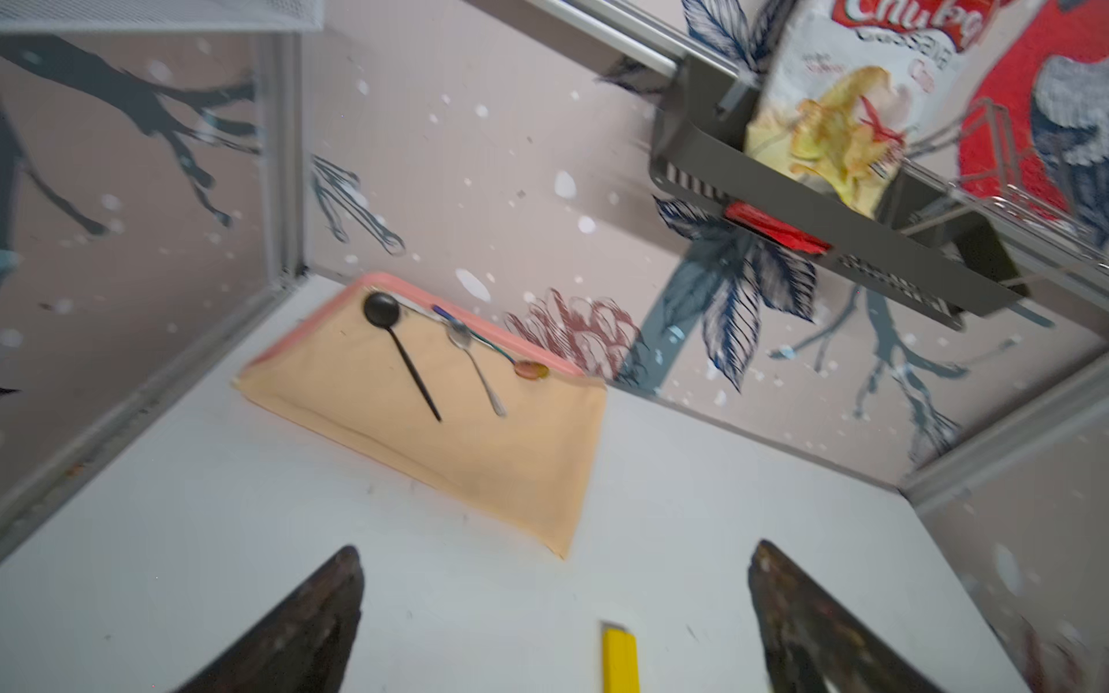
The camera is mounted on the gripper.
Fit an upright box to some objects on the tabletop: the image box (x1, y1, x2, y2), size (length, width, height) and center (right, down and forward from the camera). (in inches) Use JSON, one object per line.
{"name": "beige cloth", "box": [235, 292, 606, 558], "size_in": [15.4, 9.0, 0.7], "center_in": [-5.2, 2.5, 19.5]}

